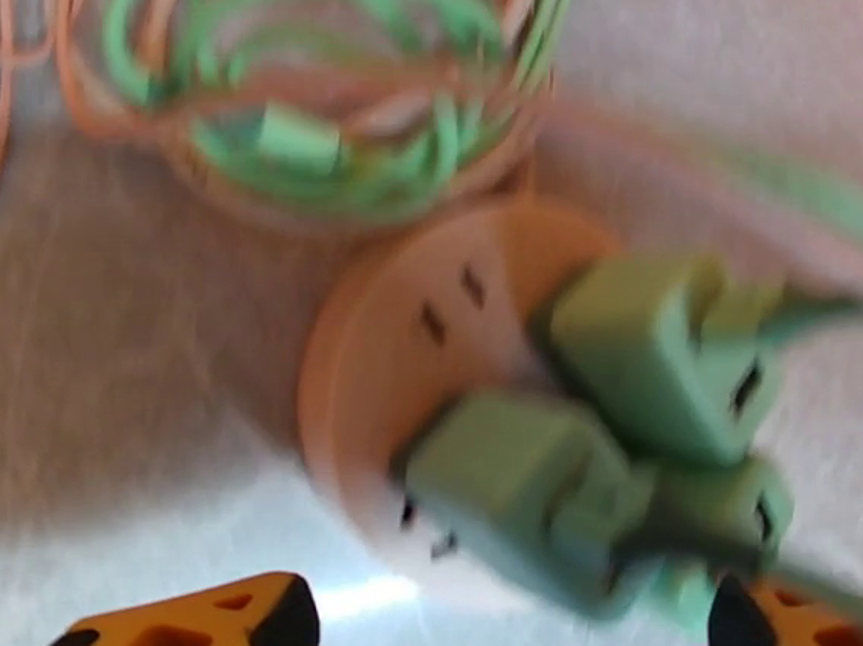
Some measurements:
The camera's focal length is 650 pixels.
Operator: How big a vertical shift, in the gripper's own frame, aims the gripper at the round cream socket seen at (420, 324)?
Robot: Up: 2.1 cm.
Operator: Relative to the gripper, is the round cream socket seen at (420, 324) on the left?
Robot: Yes.
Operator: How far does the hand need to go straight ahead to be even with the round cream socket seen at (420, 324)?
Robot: 4.6 cm.
